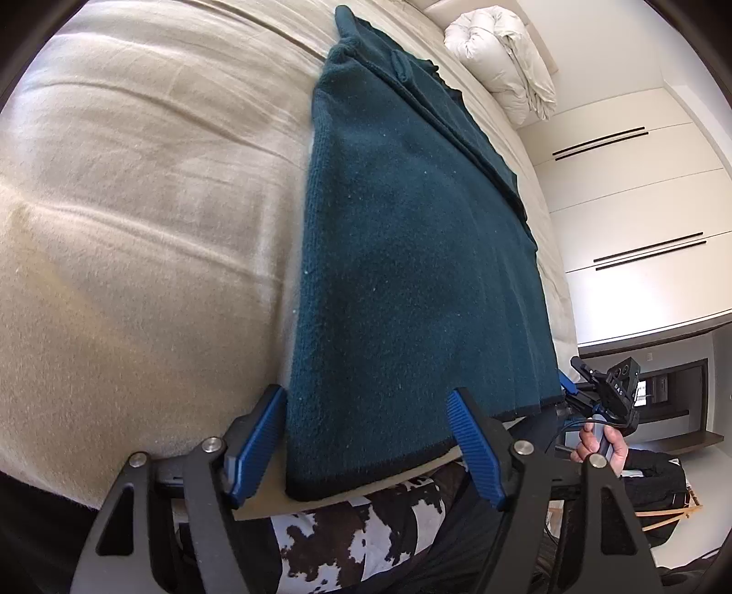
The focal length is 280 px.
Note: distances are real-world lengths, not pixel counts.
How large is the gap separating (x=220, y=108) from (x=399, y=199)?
12.1cm

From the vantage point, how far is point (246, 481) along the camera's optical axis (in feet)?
0.20

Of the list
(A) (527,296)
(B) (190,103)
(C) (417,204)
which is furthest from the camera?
(A) (527,296)

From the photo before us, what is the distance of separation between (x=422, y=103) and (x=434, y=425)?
324mm

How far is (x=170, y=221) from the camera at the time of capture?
3.04 inches

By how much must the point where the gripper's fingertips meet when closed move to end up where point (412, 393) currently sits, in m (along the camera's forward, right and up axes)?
(0.010, 0.025, -0.007)

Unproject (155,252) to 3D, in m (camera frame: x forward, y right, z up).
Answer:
(0.072, -0.069, 0.020)

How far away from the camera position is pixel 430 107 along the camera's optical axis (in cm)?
25.7

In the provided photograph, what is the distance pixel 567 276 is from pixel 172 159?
213.5 cm

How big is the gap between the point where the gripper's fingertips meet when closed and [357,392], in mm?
14

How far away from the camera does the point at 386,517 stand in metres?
0.20

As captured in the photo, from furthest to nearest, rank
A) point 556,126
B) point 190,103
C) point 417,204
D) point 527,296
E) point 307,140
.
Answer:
point 556,126 → point 527,296 → point 417,204 → point 307,140 → point 190,103

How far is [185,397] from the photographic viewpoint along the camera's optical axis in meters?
0.07

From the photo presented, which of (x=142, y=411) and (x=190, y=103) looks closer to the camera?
(x=142, y=411)

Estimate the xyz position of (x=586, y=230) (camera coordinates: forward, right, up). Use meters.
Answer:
(1.493, 1.607, 0.593)

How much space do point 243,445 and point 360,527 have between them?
0.18 metres

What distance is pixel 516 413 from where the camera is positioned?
0.23m

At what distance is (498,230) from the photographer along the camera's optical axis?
307 mm

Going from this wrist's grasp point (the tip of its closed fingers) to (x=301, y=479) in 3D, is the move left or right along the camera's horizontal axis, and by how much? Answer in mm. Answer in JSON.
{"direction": "left", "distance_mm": 24}

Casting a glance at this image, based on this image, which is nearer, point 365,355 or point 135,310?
point 135,310

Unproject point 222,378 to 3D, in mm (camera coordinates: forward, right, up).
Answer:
(84, -48, -22)

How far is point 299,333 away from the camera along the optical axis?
0.10m

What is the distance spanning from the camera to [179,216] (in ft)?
0.26

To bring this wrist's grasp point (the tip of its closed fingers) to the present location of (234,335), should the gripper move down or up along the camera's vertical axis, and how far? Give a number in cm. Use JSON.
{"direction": "up", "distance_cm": 2.7}

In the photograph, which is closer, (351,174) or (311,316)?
(311,316)

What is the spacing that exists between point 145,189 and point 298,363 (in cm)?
8.9

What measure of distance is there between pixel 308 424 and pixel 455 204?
0.716 ft
